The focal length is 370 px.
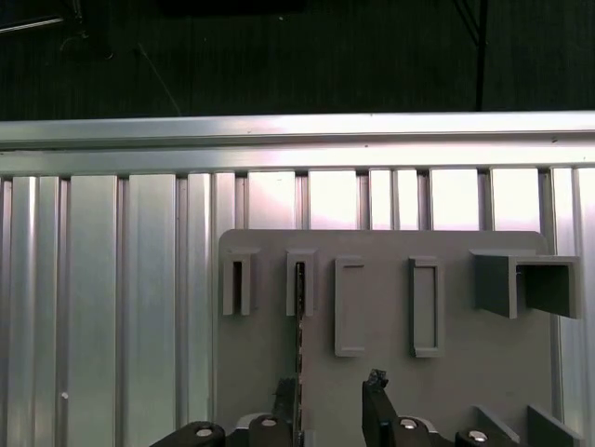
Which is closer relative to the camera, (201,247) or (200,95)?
(201,247)

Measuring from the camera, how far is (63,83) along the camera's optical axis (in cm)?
105.2

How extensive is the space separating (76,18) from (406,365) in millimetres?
1268

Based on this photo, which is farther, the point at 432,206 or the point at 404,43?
the point at 404,43

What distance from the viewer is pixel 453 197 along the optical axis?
0.239 metres

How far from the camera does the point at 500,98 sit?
1.043 m

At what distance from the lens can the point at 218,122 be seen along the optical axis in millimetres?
241

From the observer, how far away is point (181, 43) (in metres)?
1.053

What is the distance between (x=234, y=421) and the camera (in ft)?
0.751

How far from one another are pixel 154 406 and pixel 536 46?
1.302 metres

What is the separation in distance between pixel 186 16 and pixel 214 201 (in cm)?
104.3

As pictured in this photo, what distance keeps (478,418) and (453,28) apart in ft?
3.709

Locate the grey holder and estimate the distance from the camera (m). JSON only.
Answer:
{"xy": [386, 308], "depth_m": 0.230}

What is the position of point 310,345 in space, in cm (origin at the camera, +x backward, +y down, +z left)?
(-22.9, 7.4, -0.8)

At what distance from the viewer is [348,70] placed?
1.045m

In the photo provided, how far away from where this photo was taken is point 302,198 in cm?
24.1

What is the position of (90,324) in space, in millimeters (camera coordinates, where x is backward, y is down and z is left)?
(-236, 63, 134)
